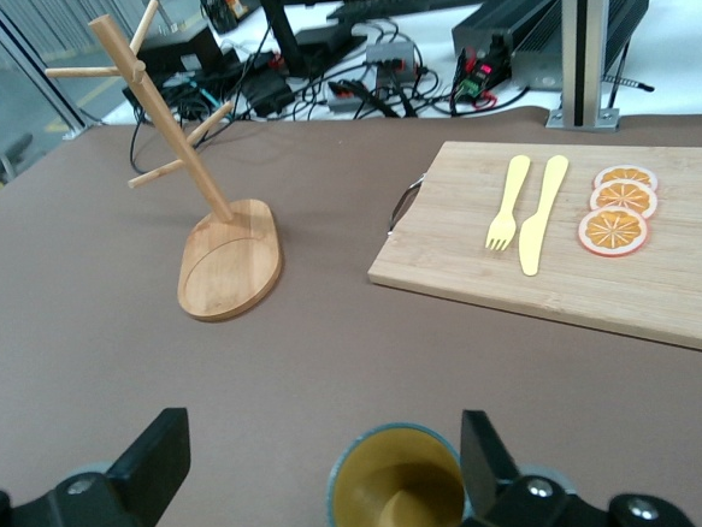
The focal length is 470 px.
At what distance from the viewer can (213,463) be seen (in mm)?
417

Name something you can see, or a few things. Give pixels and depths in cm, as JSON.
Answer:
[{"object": "cup", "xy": [396, 496], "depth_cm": 34.5}]

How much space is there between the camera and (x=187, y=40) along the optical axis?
39.89 inches

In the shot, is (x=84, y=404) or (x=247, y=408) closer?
(x=247, y=408)

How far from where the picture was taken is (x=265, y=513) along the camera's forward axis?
37.2 cm

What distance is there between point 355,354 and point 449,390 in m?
0.098

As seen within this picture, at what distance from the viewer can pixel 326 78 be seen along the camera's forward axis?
932 mm

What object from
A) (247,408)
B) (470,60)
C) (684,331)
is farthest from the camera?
(470,60)

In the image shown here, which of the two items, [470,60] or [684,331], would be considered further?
[470,60]

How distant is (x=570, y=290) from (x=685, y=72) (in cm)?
41.7

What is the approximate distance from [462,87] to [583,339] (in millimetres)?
464

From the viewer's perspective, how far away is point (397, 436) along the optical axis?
290 mm

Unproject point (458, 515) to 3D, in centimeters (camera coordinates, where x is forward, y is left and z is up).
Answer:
(32.8, -7.6, -17.8)

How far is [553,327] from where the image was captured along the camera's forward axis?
1.330 ft

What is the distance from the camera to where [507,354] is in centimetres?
40.2

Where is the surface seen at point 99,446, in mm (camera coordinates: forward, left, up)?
(470, 254, -185)

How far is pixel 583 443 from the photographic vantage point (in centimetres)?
33.5

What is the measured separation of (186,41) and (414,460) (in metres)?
1.015
